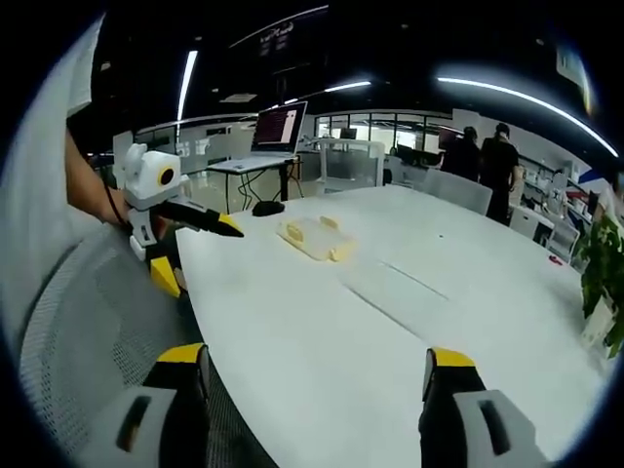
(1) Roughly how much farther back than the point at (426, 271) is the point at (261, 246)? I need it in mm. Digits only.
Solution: 77
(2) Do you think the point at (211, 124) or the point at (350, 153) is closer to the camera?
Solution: point at (350, 153)
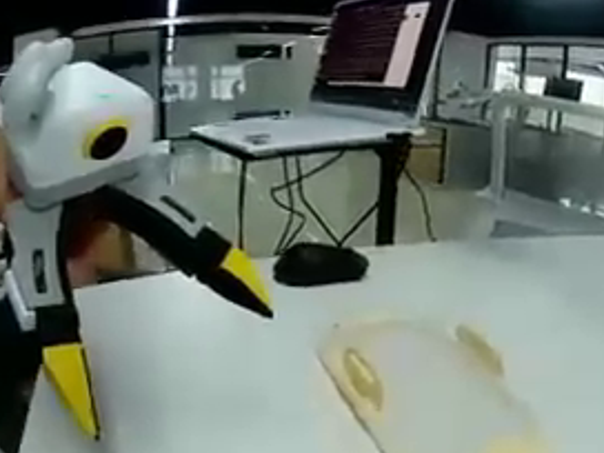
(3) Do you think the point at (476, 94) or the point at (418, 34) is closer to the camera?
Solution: point at (418, 34)
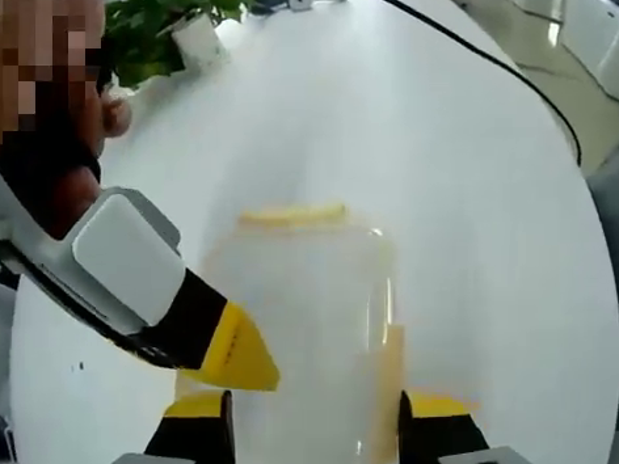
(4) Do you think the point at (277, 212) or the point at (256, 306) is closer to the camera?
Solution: point at (256, 306)
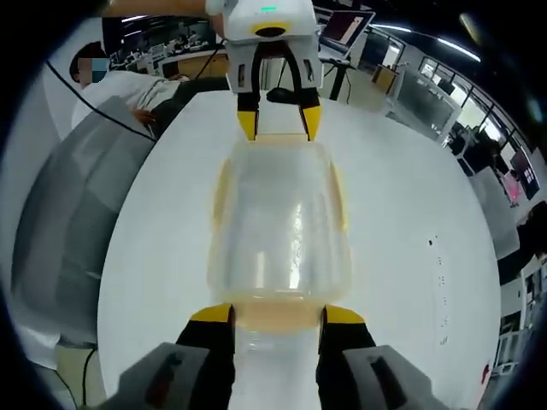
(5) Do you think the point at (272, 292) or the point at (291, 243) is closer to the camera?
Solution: point at (272, 292)
